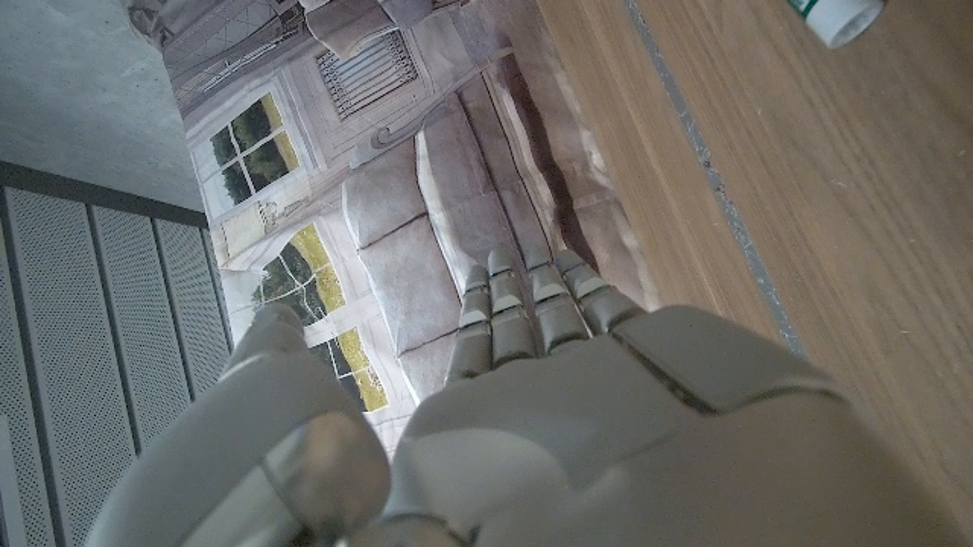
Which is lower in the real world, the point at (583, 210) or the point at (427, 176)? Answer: point at (583, 210)
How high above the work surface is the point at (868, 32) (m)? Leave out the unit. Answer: 0.00
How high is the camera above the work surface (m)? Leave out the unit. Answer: 0.18
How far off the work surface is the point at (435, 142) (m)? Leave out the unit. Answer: 0.25
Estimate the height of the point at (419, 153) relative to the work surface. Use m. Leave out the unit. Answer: 0.28
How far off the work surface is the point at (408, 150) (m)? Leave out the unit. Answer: 0.30
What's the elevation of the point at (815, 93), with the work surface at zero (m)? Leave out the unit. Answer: 0.00
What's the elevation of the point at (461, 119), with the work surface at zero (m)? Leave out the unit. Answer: 0.20
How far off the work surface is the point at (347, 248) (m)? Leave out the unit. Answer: 0.46
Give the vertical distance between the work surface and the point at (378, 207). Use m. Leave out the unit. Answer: 0.38
